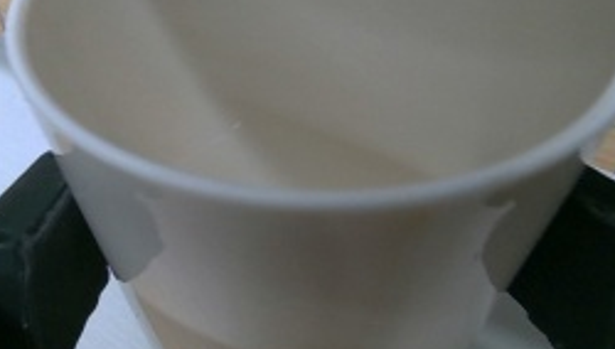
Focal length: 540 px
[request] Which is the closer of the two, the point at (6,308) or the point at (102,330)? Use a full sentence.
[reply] Between the point at (6,308) and the point at (102,330), the one more in the foreground is the point at (6,308).
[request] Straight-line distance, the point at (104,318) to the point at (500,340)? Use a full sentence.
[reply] A straight line from the point at (104,318) to the point at (500,340) would be 10.4cm long.
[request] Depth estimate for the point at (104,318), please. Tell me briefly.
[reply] The camera is separated from the point at (104,318) by 14.3cm.
